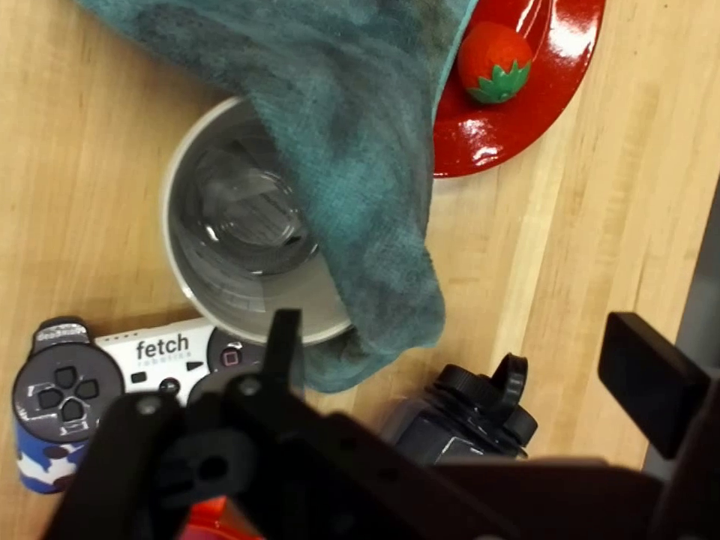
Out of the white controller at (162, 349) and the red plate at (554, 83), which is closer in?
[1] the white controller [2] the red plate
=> 1
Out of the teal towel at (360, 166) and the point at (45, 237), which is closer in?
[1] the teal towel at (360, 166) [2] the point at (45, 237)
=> 1
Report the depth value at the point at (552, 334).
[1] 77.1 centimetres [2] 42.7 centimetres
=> 2
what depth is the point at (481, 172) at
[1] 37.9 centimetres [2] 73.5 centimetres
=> 1
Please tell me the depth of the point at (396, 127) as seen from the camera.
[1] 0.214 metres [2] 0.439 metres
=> 1
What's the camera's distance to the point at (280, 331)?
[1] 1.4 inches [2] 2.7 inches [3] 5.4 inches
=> 3
